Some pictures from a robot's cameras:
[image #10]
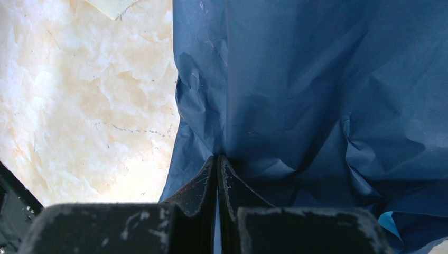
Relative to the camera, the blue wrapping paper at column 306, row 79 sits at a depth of 0.12m.
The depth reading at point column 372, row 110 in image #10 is 0.12m.
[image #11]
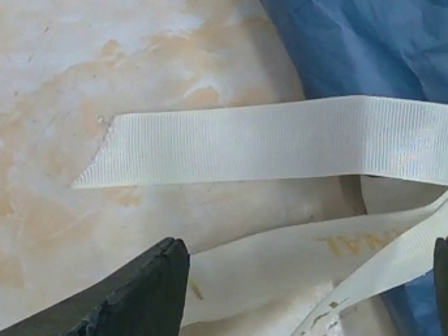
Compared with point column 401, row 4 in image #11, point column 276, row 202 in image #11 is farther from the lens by 0.04m.
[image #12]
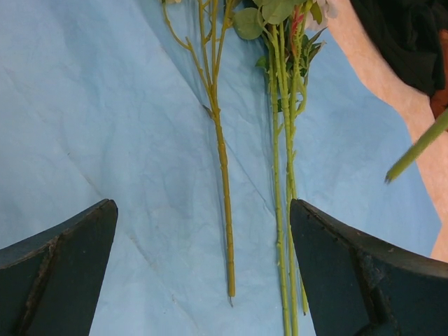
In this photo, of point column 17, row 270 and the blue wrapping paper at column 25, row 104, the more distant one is the blue wrapping paper at column 25, row 104.
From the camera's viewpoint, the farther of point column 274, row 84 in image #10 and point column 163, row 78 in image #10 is point column 163, row 78 in image #10.
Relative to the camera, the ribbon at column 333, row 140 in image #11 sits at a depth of 0.18m.
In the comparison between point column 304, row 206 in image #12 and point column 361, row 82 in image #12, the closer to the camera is point column 304, row 206 in image #12.
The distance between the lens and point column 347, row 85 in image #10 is 0.12m.
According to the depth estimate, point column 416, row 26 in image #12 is 0.50m from the camera.
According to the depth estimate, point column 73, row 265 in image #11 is 0.19m from the camera.
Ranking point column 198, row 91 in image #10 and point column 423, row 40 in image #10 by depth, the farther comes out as point column 198, row 91 in image #10.
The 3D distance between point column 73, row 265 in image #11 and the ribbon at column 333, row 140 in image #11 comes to 0.09m.
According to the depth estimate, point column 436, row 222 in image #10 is 0.11m from the camera.
